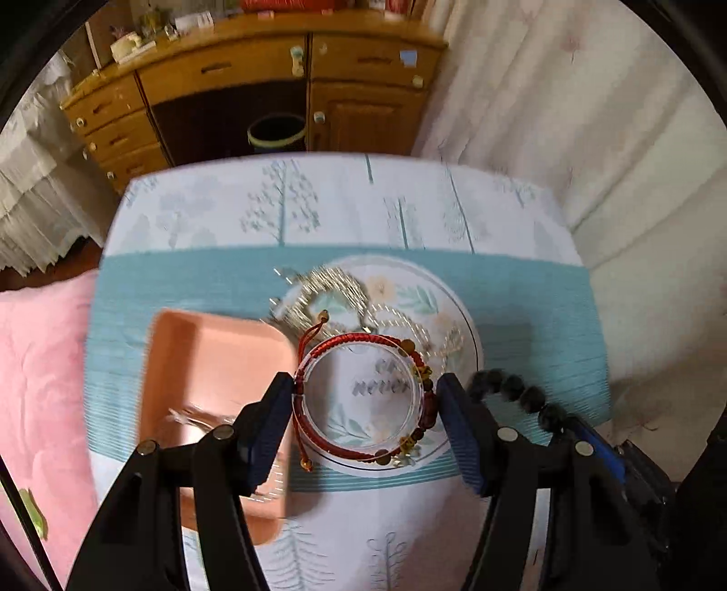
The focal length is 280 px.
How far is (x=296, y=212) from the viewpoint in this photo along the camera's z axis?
280 millimetres

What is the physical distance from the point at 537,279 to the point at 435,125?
583 mm

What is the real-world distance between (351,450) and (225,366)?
16.0 cm

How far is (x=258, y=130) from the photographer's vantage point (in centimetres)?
90.0

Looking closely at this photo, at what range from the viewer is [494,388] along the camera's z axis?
131 millimetres

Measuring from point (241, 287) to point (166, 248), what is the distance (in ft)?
0.363

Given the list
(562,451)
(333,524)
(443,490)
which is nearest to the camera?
(562,451)

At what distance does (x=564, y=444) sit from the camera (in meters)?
0.067

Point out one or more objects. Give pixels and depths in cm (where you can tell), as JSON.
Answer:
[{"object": "red bracelet", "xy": [359, 341]}, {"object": "round mat", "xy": [459, 314], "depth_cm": 26.8}, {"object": "pink tray", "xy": [205, 359], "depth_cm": 21.9}]

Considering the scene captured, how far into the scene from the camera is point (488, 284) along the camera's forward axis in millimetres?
284

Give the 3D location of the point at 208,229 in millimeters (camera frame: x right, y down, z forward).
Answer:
(-165, -84, 260)

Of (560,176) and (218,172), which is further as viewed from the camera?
(560,176)

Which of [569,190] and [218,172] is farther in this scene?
[569,190]

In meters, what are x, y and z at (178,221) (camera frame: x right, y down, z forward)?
(-0.210, -0.099, 0.259)

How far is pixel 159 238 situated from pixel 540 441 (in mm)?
481

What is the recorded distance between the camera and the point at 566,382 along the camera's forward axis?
0.261 metres

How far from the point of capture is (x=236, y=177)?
286mm

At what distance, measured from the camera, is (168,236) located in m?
0.252
